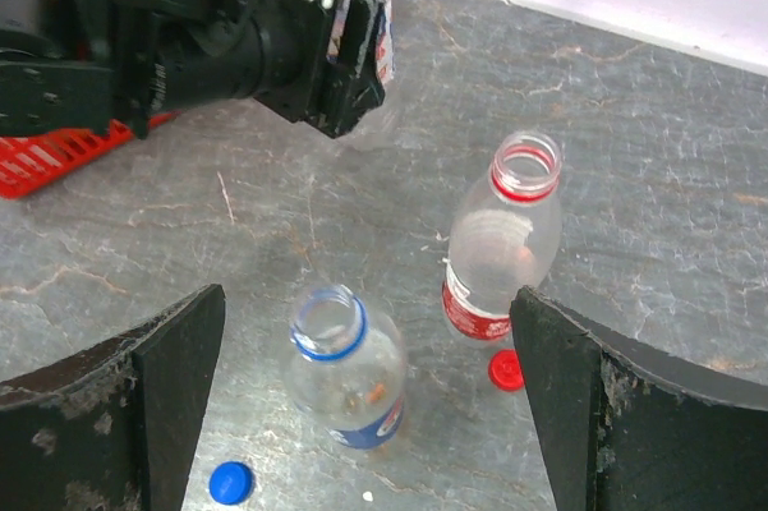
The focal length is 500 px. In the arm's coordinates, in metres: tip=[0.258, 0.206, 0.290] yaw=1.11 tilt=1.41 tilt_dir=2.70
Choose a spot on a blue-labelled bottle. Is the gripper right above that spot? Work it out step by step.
Blue-labelled bottle: at (345, 358)
Spot straight below the gripper: (393, 391)
Error right in the picture ≈ -0.019 m
Error up in the picture ≈ 0.007 m
Picture right, in the arm's axes = (cos(yaw), sin(yaw)) = (cos(1.11), sin(1.11)) = (0.445, 0.896)
Picture up, in the arm's axes = (-sin(yaw), cos(yaw)) = (-0.896, 0.445)
Move = error right × picture right + error up × picture up = -0.019 × (0.445, 0.896) + 0.007 × (-0.896, 0.445) = (-0.015, -0.014) m
Goal = tip + move = (0.258, 0.206) + (-0.015, -0.014) = (0.243, 0.192) m
Distance to move = √((-0.015)² + (-0.014)²) = 0.021 m
Lined up (within 0.02 m)? 0.021 ≥ 0.02, so no
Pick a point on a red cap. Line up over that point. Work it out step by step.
Red cap: at (505, 367)
Spot straight below the gripper: (393, 391)
Error right in the picture ≈ 0.081 m
Error up in the picture ≈ 0.049 m
Picture right, in the arm's axes = (cos(yaw), sin(yaw)) = (cos(1.11), sin(1.11)) = (0.445, 0.896)
Picture up, in the arm's axes = (-sin(yaw), cos(yaw)) = (-0.896, 0.445)
Move = error right × picture right + error up × picture up = 0.081 × (0.445, 0.896) + 0.049 × (-0.896, 0.445) = (-0.008, 0.094) m
Goal = tip + move = (0.258, 0.206) + (-0.008, 0.094) = (0.250, 0.300) m
Distance to move = √((-0.008)² + 0.094²) = 0.094 m
Lined up before moving (within 0.02 m)? 0.094 ≥ 0.02, so no
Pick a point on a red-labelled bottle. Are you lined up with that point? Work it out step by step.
Red-labelled bottle: at (505, 236)
Spot straight below the gripper: (393, 391)
Error right in the picture ≈ 0.063 m
Error up in the picture ≈ 0.071 m
Picture right, in the arm's axes = (cos(yaw), sin(yaw)) = (cos(1.11), sin(1.11)) = (0.445, 0.896)
Picture up, in the arm's axes = (-sin(yaw), cos(yaw)) = (-0.896, 0.445)
Move = error right × picture right + error up × picture up = 0.063 × (0.445, 0.896) + 0.071 × (-0.896, 0.445) = (-0.036, 0.088) m
Goal = tip + move = (0.258, 0.206) + (-0.036, 0.088) = (0.222, 0.294) m
Distance to move = √((-0.036)² + 0.088²) = 0.095 m
Lined up (within 0.02 m)? 0.095 ≥ 0.02, so no
